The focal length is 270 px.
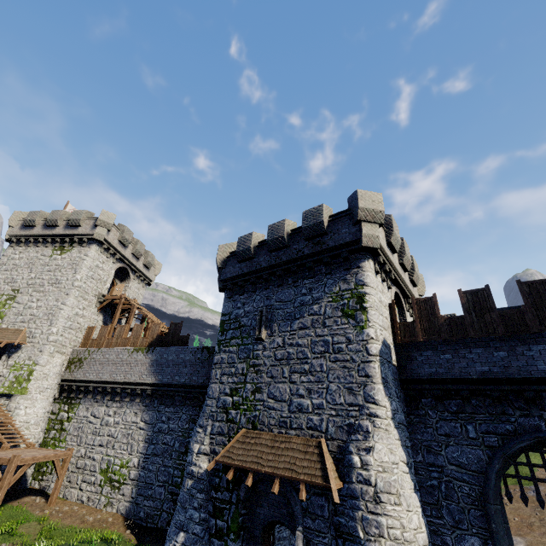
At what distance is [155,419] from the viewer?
18.6m

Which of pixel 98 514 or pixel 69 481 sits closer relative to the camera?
pixel 98 514

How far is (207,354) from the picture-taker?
1892cm

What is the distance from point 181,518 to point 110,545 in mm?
4036

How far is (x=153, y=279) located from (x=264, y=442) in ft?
95.0

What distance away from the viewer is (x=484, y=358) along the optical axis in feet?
36.5

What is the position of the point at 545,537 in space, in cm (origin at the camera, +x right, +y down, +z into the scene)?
(1958, 1897, 1961)

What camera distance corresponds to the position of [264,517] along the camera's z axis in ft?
37.2

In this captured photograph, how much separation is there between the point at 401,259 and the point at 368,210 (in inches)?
197

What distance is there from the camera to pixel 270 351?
14.2m

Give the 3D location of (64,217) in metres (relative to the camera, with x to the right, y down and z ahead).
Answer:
(-21.42, -5.65, 28.03)

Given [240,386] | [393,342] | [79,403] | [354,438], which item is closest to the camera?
[354,438]

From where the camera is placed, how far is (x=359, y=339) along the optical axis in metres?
11.7

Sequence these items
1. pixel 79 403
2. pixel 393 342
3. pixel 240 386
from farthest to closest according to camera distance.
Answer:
pixel 79 403, pixel 240 386, pixel 393 342

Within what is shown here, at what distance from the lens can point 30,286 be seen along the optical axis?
25.0 metres

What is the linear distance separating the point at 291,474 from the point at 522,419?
8820mm

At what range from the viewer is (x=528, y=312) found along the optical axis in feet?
35.0

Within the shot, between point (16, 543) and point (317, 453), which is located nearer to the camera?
point (317, 453)

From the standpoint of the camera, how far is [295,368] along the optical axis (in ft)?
42.3

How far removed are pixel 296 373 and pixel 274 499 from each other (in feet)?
16.6

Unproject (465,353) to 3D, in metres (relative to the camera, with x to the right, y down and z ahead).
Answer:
(8.15, 3.41, 11.56)

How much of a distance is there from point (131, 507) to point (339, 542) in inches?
553

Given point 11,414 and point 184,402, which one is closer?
point 184,402
